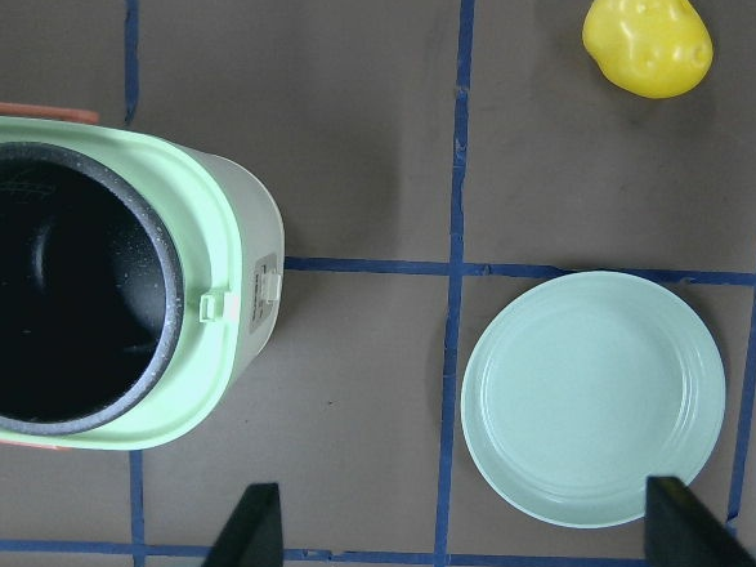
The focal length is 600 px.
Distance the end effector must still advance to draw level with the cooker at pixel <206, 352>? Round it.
Roughly 5 in.

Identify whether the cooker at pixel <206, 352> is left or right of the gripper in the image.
Left.

